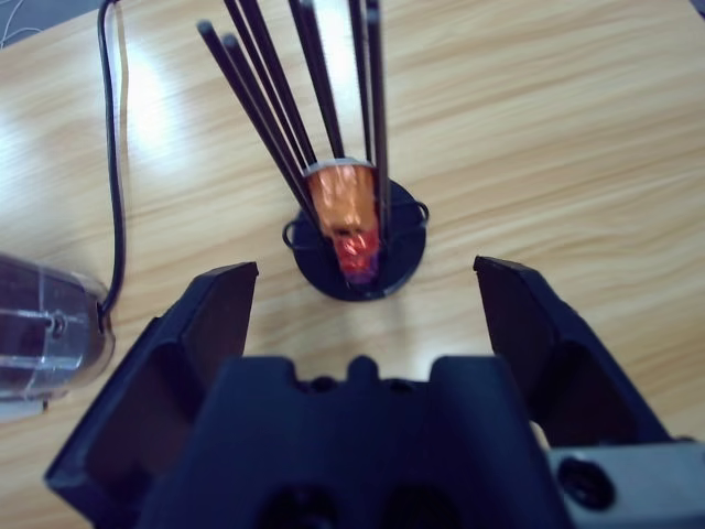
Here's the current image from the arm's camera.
Prompt: Is point (642, 345) less than 10 centimetres away from where the picture was taken? Format: JSON
Response: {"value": false}

Prompt: Depth to point (668, 321), please. Use centimetres. Format: JSON
Response: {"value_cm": 24.4}

Prompt: Can you tell me which is farther away, point (524, 121) or the capsule rack near (358, 236)? Format: JSON
Response: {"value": "point (524, 121)"}

